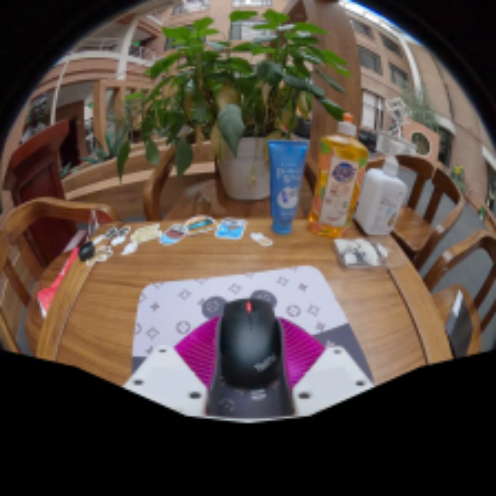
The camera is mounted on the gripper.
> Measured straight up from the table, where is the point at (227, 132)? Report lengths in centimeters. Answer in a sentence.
The point at (227, 132) is 14.6 cm above the table.
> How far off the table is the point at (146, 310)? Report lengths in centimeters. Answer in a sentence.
Relative to the table, the height of the point at (146, 310) is 0.0 cm.
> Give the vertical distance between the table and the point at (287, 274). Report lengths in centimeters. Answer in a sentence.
Relative to the table, the height of the point at (287, 274) is 0.0 cm.
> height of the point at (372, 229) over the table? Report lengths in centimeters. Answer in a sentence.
Measured up from the table, the point at (372, 229) is at 1.9 cm.
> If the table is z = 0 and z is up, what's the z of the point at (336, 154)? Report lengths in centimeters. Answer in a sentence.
The point at (336, 154) is 15.1 cm above the table.
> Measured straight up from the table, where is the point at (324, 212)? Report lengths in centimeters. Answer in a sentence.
The point at (324, 212) is 4.8 cm above the table.
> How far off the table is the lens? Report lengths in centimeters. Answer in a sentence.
The camera is 19.8 cm above the table.
